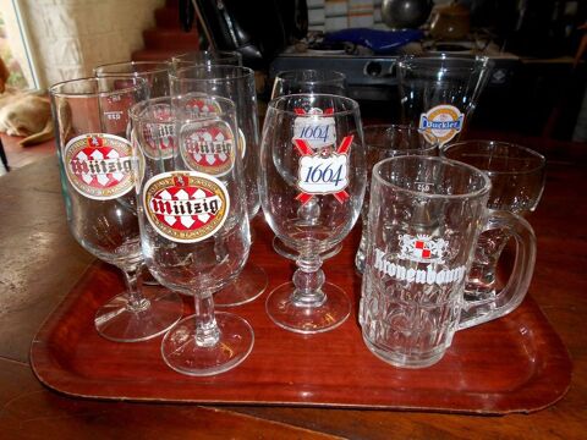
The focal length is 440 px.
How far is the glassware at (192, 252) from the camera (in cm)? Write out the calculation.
Opposite edges: (181, 95), (209, 376)
True size ≈ 17.6 cm
Size in the image = sqrt((209 - 181)^2 + (376 - 95)^2) = 282 px
Depth = focal length * true size / size in the image = 440 * 17.6 / 282 = 27.5 cm
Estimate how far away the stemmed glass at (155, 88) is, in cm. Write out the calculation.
Opposite edges: (147, 60), (147, 285)
True size ≈ 18.3 cm
Size in the image = 285 - 60 = 225 px
Depth = focal length * true size / size in the image = 440 * 18.3 / 225 = 35.8 cm
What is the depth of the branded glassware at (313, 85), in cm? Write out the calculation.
Opposite edges: (294, 69), (294, 260)
True size ≈ 17.4 cm
Size in the image = 260 - 69 = 191 px
Depth = focal length * true size / size in the image = 440 * 17.4 / 191 = 40.1 cm
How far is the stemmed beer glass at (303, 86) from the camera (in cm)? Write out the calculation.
Opposite edges: (293, 69), (293, 260)
True size ≈ 17.4 cm
Size in the image = 260 - 69 = 191 px
Depth = focal length * true size / size in the image = 440 * 17.4 / 191 = 40.1 cm
